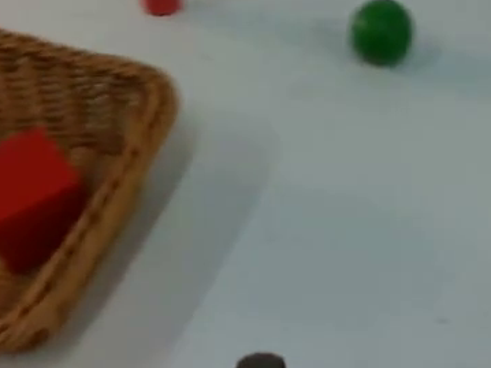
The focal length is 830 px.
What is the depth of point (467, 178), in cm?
51.4
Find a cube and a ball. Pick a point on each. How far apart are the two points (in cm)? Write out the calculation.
Cube: pixel (25, 193), depth ~ 42.5 cm
Ball: pixel (380, 22), depth ~ 56.0 cm
Gap across the image ~ 22.1 cm
Depth gap = 56.0 - 42.5 = 13.5 cm
Straight-line distance = sqrt(gap across the image**2 + depth gap**2) = sqrt(22.1**2 + 13.5**2) = 25.9 cm
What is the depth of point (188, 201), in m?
0.51
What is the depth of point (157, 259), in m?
0.48
